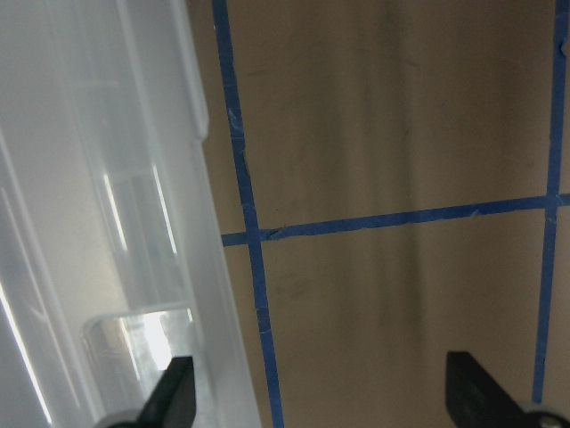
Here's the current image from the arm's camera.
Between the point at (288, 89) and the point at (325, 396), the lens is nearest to the point at (288, 89).
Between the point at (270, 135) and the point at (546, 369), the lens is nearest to the point at (270, 135).
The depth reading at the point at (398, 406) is 37.2 centimeters.
